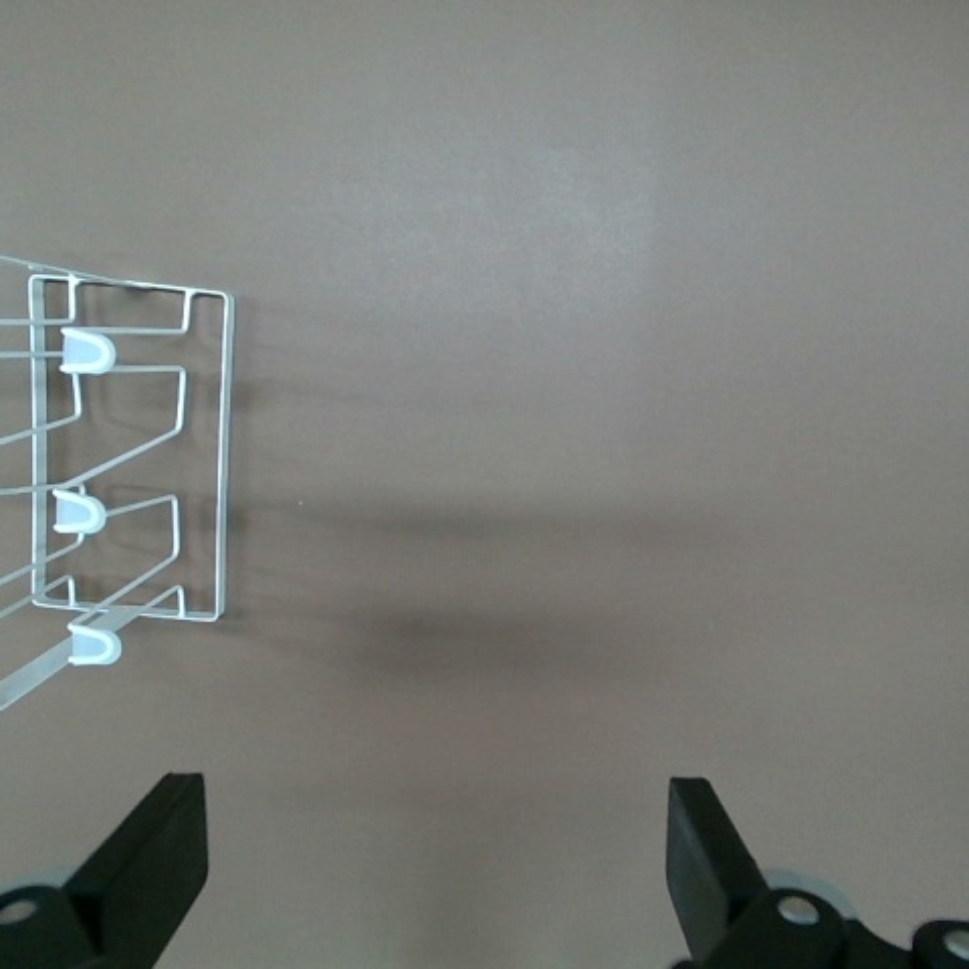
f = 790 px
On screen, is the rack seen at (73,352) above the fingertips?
yes

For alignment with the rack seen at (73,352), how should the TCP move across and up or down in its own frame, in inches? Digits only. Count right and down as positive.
-7.5, -4.4

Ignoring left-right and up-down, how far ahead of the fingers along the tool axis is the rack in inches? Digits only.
8.6

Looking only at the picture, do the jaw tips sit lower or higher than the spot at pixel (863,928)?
higher

